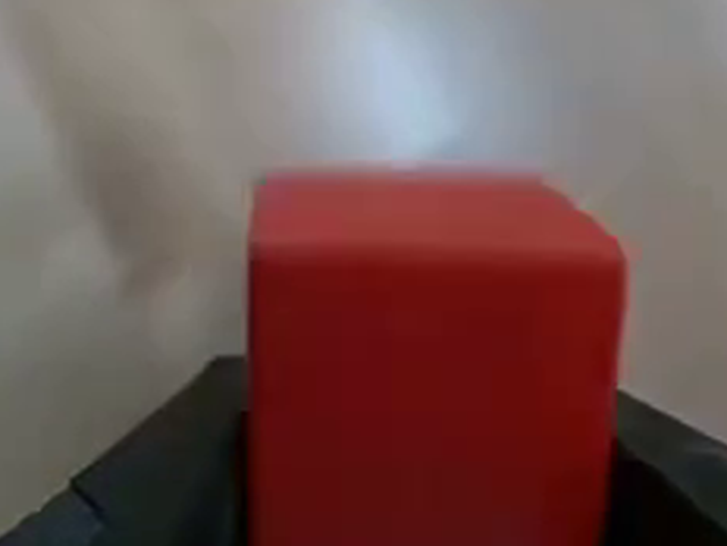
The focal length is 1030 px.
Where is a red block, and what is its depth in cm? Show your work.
Location: (434, 280)
Edges: (249, 480), (606, 480)
Apparent size = 606 − 249 = 357 px
Actual size ≈ 2.9 cm
Distance = focal length × actual size ÷ apparent size = 1030 × 2.9 ÷ 357 = 8.4 cm
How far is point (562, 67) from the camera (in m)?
0.129
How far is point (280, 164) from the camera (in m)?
0.126
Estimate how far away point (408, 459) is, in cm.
8.2
